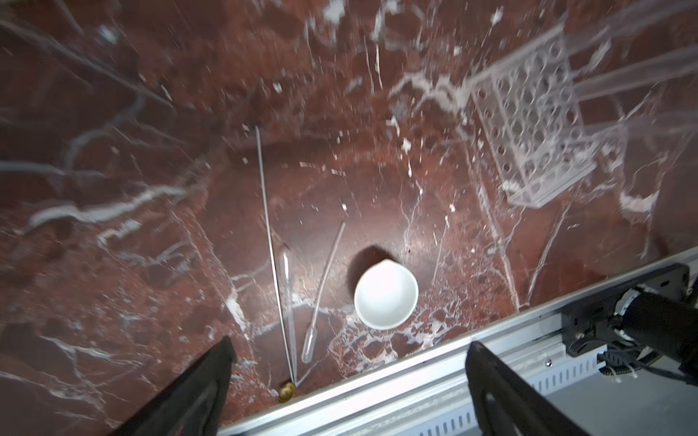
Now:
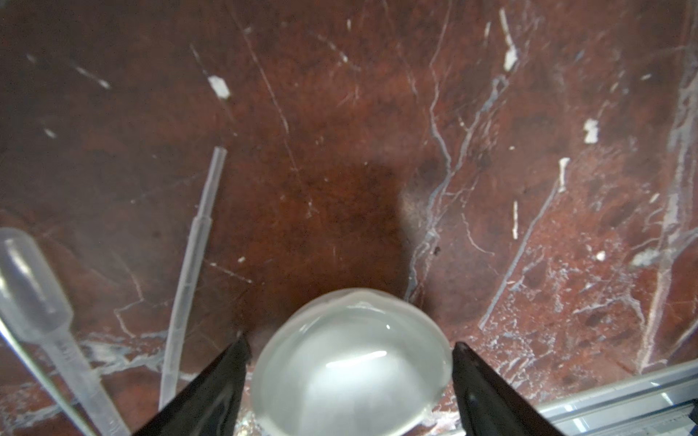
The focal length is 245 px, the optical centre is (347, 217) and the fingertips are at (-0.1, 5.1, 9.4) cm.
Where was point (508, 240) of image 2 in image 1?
[434, 246]
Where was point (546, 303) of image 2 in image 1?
[457, 272]
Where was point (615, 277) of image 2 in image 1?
[483, 259]
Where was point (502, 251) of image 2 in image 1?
[433, 250]
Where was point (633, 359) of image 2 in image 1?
[511, 302]
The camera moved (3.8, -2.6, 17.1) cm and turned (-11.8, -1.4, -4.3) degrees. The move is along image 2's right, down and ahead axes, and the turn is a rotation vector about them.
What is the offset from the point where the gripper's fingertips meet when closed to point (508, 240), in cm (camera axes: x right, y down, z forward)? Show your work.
Same point in image 1: (434, 246)
Lens distortion: small
Corrected for the turn = (434, 246) rotated by (11.8, 1.4, 4.3) degrees = (440, 202)
Parallax in x = 440 − 508 = -68 px
Pixels from centre = 440 − 347 = 93 px
Depth = (focal length × move right − pixels from centre × move ahead) ÷ parallax = (245 × 3.8 − 93 × 17.1) ÷ (-68) = (931 − 1590.3) ÷ (-68) = -659.3 ÷ (-68) = 9.7 cm
Right of the camera = (x − centre x) × depth ÷ focal length = (508 − 347) × 9.7 ÷ 245 = 6.4 cm
Down from the camera = (y − centre y) × depth ÷ focal length = (240 − 217) × 9.7 ÷ 245 = 0.9 cm
Offset = (right, down, depth) − fingertips = (6.4, 0.9, 9.7) − (-0.1, 5.1, 9.4) = (6.5, -4.2, 0.3) cm
If I closed now, would that point be between the fingertips? no
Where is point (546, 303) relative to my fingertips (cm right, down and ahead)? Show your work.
Same point in image 1: (457, 272)
Lens distortion: small
Corrected for the turn = (457, 272) rotated by (11.8, 1.4, 4.3) degrees = (459, 229)
Parallax in x = 459 − 546 = -87 px
Pixels from centre = 459 − 347 = 112 px
Depth = (focal length × move right − pixels from centre × move ahead) ÷ parallax = (245 × 3.8 − 112 × 17.1) ÷ (-87) = (931 − 1915.2) ÷ (-87) = -984.2 ÷ (-87) = 11.3 cm
Right of the camera ≈ 9.2 cm
Down from the camera ≈ 3.8 cm
Offset = (right, down, depth) − fingertips = (9.2, 3.8, 11.3) − (-0.1, 5.1, 9.4) = (9.3, -1.3, 1.9) cm
If I closed now, would that point be between the fingertips? no
